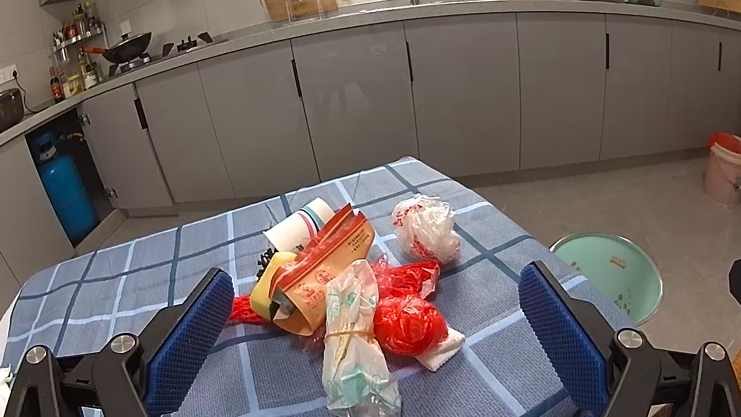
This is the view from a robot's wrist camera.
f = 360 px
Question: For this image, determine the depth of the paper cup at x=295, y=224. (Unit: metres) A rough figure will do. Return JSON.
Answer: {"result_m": 0.43}

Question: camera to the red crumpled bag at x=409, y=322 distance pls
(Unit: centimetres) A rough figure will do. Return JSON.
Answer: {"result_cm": 29}

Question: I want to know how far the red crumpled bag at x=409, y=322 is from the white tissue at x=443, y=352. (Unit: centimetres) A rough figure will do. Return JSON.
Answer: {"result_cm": 5}

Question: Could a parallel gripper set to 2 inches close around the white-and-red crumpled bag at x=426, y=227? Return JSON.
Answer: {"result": false}

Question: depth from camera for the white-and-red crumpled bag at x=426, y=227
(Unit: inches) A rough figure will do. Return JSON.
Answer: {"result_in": 16}

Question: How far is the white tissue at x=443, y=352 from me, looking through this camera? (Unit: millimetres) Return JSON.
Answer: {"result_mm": 298}

